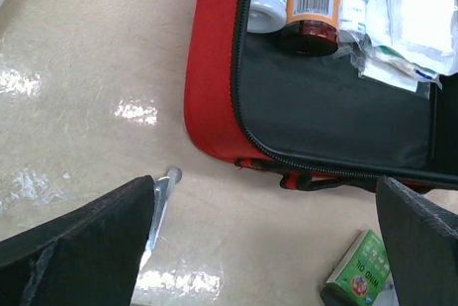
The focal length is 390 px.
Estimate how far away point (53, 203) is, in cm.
22.1
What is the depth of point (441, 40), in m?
0.338
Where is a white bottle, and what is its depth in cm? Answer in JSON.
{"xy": [266, 17], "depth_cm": 26.0}
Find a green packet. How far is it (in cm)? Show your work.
Pixel: (361, 274)
Endpoints: (345, 253), (385, 281)
Span in pixels = √((385 - 345)² + (281 - 253)²) = 49 px
True span ≈ 3.8 cm
Depth = focal length × true span / span in pixels = 390 × 3.8 / 49 = 30.2 cm
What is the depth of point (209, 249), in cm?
26.4
